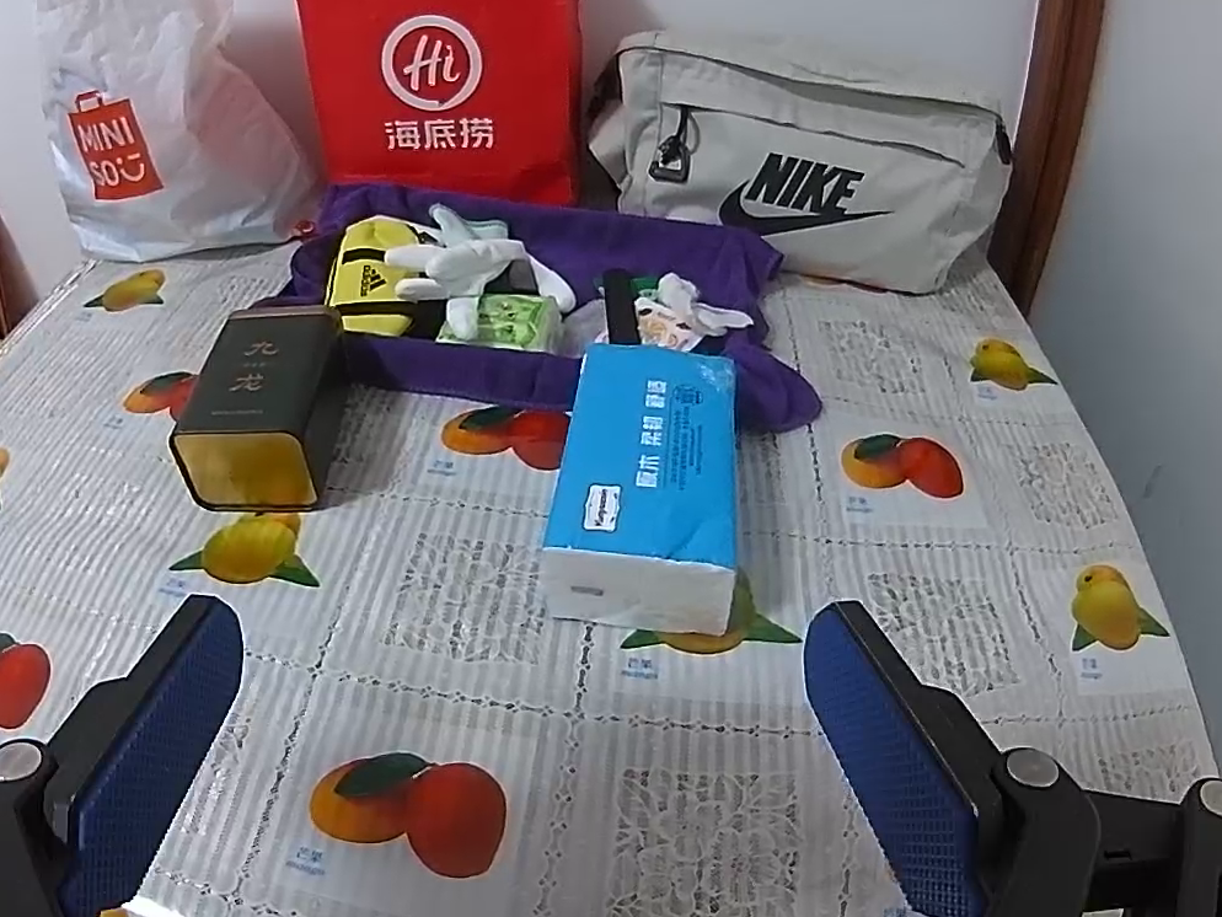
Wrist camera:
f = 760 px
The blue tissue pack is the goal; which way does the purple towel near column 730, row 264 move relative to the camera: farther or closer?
closer
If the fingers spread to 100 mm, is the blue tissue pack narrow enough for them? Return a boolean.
true
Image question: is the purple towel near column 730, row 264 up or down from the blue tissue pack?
up
